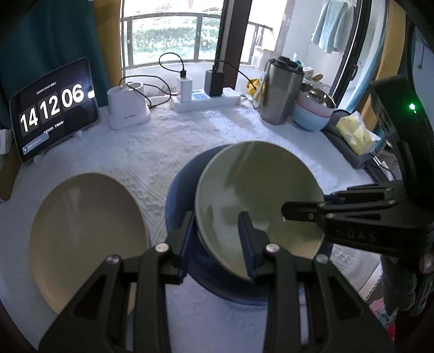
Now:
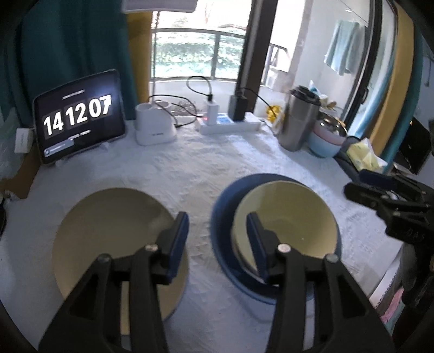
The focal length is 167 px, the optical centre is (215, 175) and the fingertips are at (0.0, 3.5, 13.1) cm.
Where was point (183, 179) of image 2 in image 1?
[154, 159]
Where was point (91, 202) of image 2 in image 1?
[60, 193]
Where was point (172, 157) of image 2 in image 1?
[144, 138]
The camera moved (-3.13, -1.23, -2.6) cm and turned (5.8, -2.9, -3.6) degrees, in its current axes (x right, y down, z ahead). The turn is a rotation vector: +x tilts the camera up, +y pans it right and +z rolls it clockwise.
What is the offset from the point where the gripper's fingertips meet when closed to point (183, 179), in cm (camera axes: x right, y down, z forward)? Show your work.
Same point in image 1: (154, 159)
Lens distortion: too large to triangulate
Estimated depth ≈ 30.1 cm
Right of the camera ≈ -5.9 cm
Down from the camera ≈ 0.8 cm
From the fingertips = (right, down, depth) - fingertips = (-5.9, 0.8, 30.1) - (0.0, 3.5, 13.1) = (-5.9, -2.7, 17.0) cm
Would closing now pinch that exact spot? no
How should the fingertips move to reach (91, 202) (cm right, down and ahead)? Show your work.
Same point in image 1: (60, 193)
Lens distortion: too large to triangulate
Estimated depth ≈ 19.1 cm
Right of the camera ≈ -18.2 cm
Down from the camera ≈ 4.1 cm
From the fingertips = (right, down, depth) - fingertips = (-18.2, 4.1, 19.1) - (0.0, 3.5, 13.1) = (-18.2, 0.6, 6.0) cm
Would closing now pinch that exact spot? no
